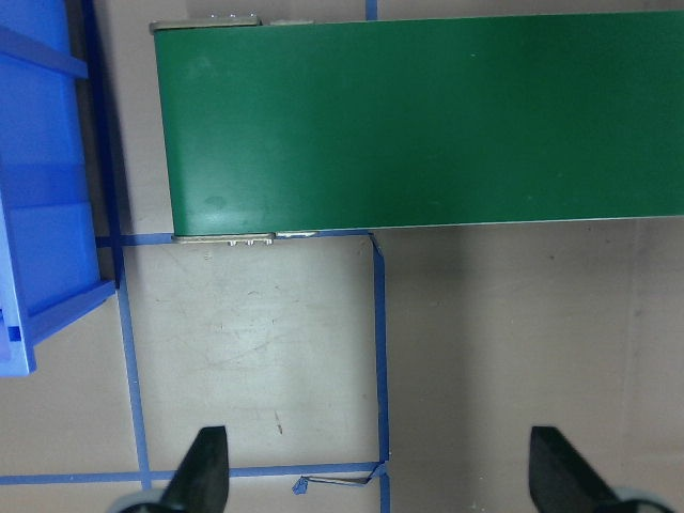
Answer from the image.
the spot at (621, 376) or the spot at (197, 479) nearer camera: The spot at (197, 479).
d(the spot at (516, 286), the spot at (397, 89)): 21.8 cm.
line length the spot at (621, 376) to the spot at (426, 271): 22.0 cm.
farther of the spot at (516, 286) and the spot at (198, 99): The spot at (516, 286).
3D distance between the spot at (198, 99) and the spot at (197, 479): 31.3 cm.
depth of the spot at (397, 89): 36.9 cm.
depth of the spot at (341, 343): 47.4 cm.
